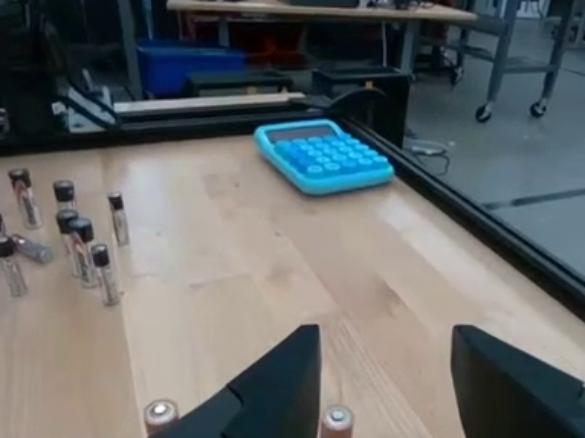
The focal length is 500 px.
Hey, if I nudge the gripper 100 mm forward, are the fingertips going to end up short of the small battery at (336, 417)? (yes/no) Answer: no
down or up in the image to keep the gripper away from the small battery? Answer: up
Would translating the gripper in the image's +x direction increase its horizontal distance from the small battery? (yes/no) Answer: yes
